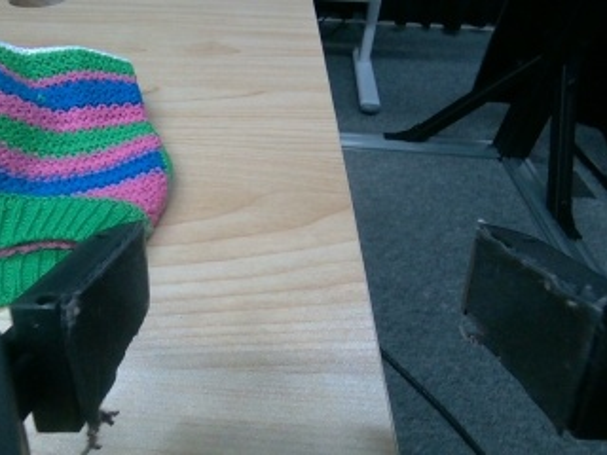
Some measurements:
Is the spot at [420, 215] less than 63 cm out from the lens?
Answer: nope
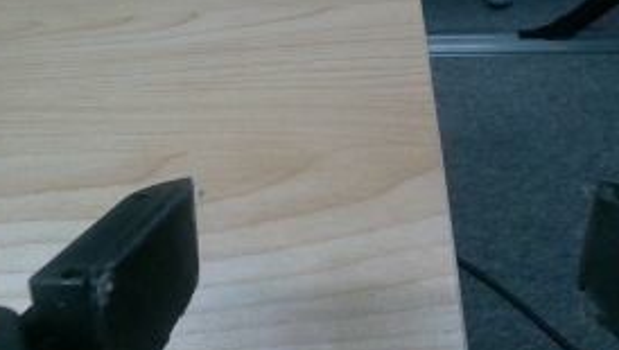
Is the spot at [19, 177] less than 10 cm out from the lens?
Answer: nope
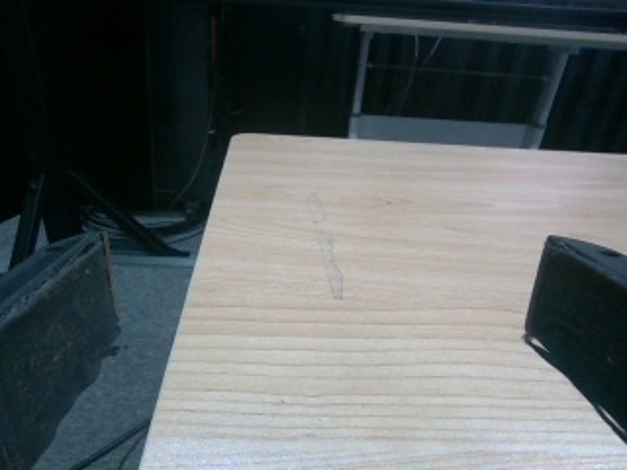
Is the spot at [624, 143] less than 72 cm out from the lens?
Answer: nope
